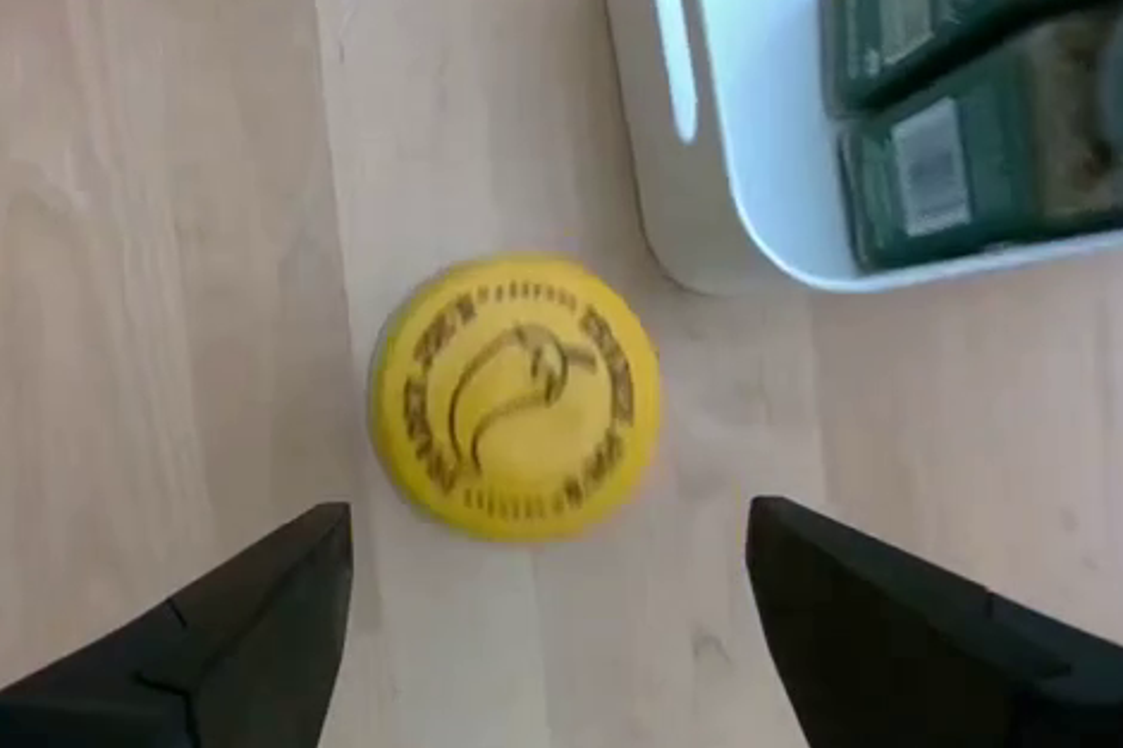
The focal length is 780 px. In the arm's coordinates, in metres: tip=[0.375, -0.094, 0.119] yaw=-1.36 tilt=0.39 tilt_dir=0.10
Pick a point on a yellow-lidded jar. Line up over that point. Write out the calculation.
Yellow-lidded jar: pixel (517, 400)
Going straight down, the gripper lands at: (535, 519)
Gap right in the image ≈ -0.003 m
Gap up in the image ≈ 0.019 m
Image right, in the arm's axes = (cos(yaw), sin(yaw)) = (cos(-1.36), sin(-1.36)) = (0.209, -0.978)
Image up, in the arm's axes = (-sin(yaw), cos(yaw)) = (0.978, 0.209)
Move = gap right × image right + gap up × image up = -0.003 × (0.209, -0.978) + 0.019 × (0.978, 0.209) = (0.018, 0.007) m
New position = tip + move = (0.375, -0.094) + (0.018, 0.007) = (0.393, -0.087) m
Length of the move = √(0.018² + 0.007²) = 0.019 m
Lined up before the move (within 0.02 m)? 0.019 < 0.02, so yes
